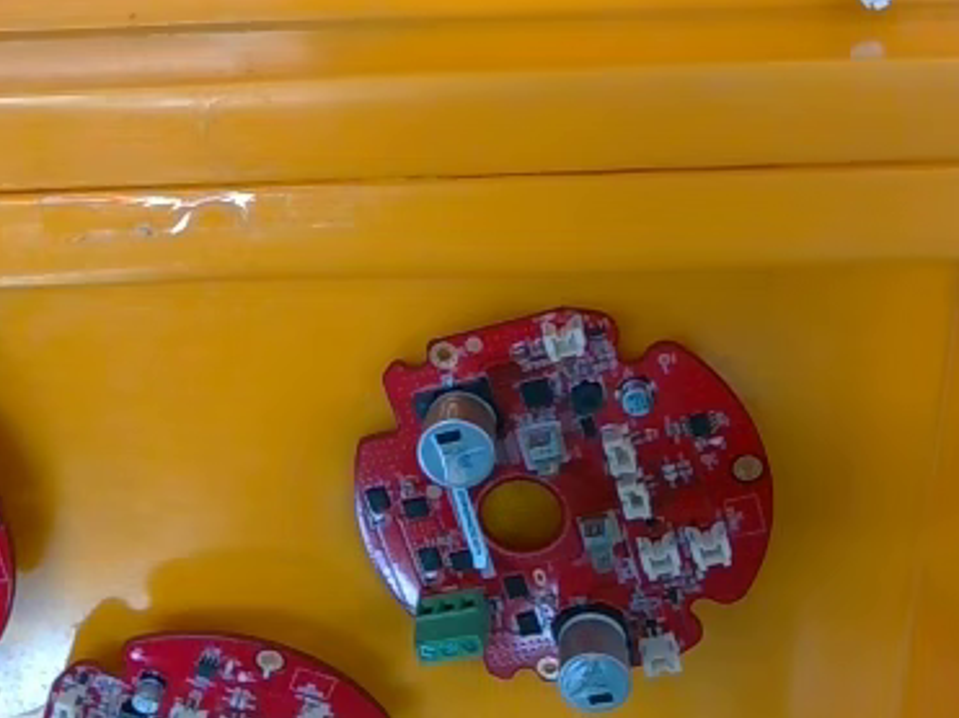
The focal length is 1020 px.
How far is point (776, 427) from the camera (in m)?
0.228
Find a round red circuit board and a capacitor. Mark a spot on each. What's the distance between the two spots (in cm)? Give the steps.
Round red circuit board: pixel (655, 484), depth ~ 21.9 cm
Capacitor: pixel (595, 662), depth ~ 22.0 cm
Offset in the image plane ~ 4.1 cm
Depth offset = 22.0 - 21.9 = 0.1 cm
Straight-line distance = sqrt(offset in the image plane**2 + depth offset**2) = sqrt(4.1**2 + 0.1**2) = 4.1 cm
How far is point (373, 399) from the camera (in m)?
0.228
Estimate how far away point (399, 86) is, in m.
0.146
